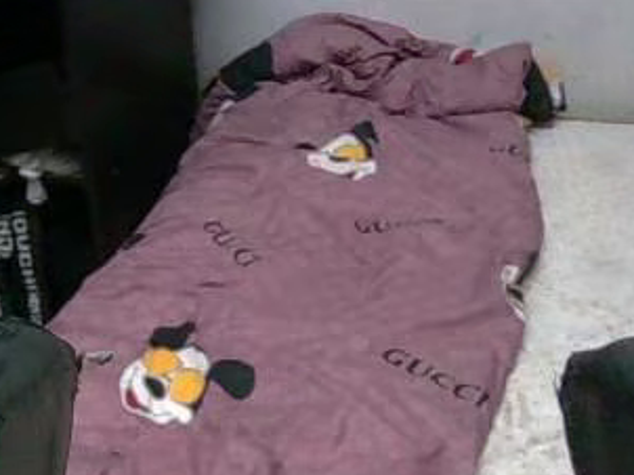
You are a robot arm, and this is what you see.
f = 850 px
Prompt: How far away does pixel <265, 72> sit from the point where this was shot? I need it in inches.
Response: The depth is 50.0 inches.

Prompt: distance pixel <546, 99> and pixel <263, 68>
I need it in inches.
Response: Roughly 15.7 inches in a straight line.

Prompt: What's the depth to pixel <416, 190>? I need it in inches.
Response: The camera is 38.7 inches from pixel <416, 190>.

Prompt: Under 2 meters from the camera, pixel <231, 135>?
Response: yes

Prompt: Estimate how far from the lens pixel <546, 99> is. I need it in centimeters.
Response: Its depth is about 120.4 centimeters.

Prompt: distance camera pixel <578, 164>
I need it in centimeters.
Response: It's about 111.8 centimeters away.

